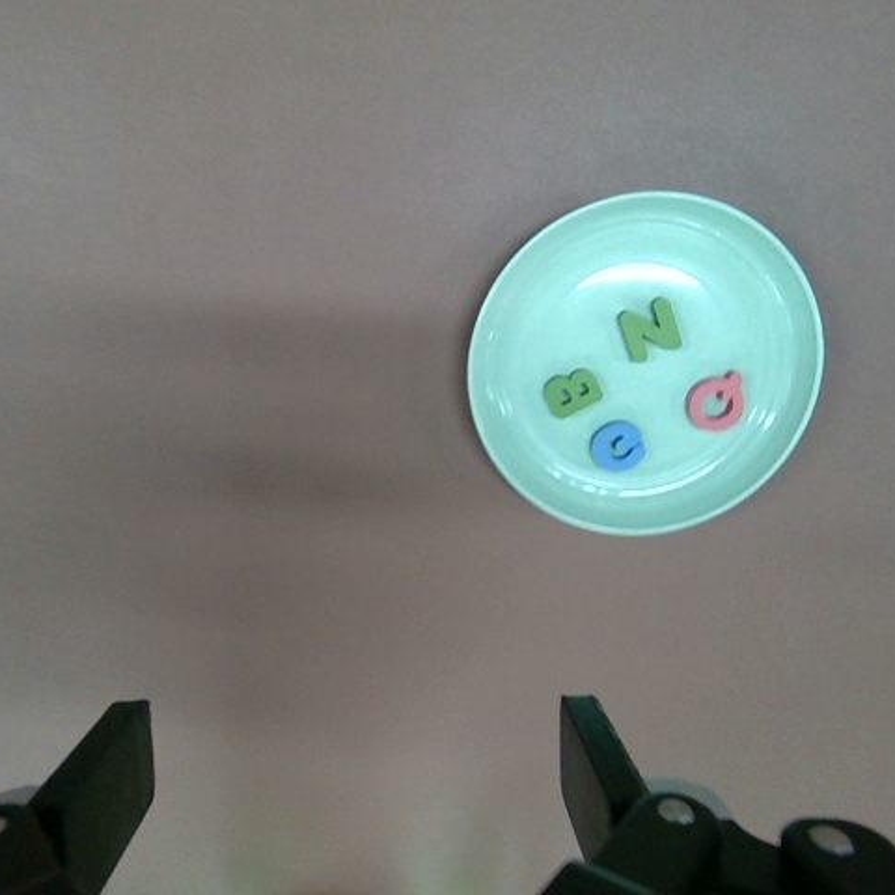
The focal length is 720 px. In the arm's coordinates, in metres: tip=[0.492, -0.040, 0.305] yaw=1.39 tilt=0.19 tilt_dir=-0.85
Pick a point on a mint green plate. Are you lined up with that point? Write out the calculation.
Mint green plate: pixel (646, 349)
Spot straight below the gripper: (438, 418)
Gap right in the picture ≈ 0.124 m
Gap up in the picture ≈ 0.045 m
Picture right, in the arm's axes = (cos(yaw), sin(yaw)) = (cos(1.39), sin(1.39)) = (0.180, 0.984)
Picture up, in the arm's axes = (-sin(yaw), cos(yaw)) = (-0.984, 0.180)
Move = gap right × picture right + gap up × picture up = 0.124 × (0.180, 0.984) + 0.045 × (-0.984, 0.180) = (-0.022, 0.130) m
Target = tip + move = (0.492, -0.040) + (-0.022, 0.130) = (0.470, 0.090) m
Length of the move = √((-0.022)² + 0.130²) = 0.132 m
Lined up (within 0.02 m)? 0.132 ≥ 0.02, so no
